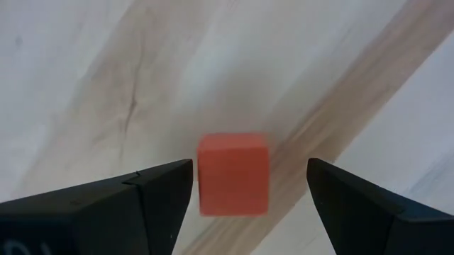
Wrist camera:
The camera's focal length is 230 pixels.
Q1. how much do we shift the wrist sideways to center the fingers on the orange cube
Give it in m. Tell me briefly.
A1. Roughly 0.009 metres to the left.

Q2. What distance is the orange cube from the camera at? Give it in m. Tell me briefly.
A2. Roughly 0.096 metres from the viewpoint.

